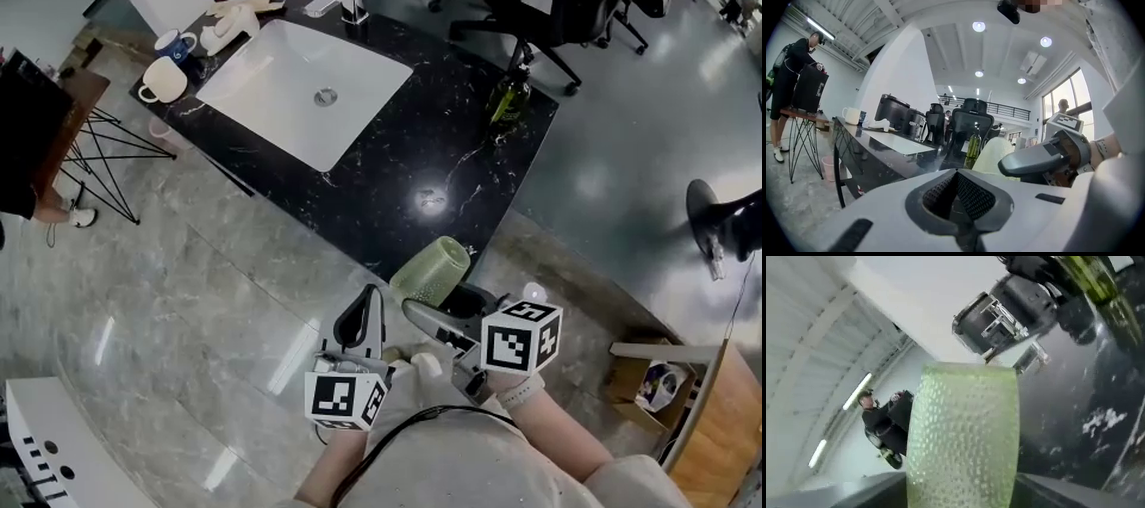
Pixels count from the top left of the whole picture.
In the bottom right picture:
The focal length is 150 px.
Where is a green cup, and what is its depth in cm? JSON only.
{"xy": [963, 446], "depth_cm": 6.8}
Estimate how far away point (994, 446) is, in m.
0.07
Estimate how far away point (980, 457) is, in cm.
6.8
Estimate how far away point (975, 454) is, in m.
0.07
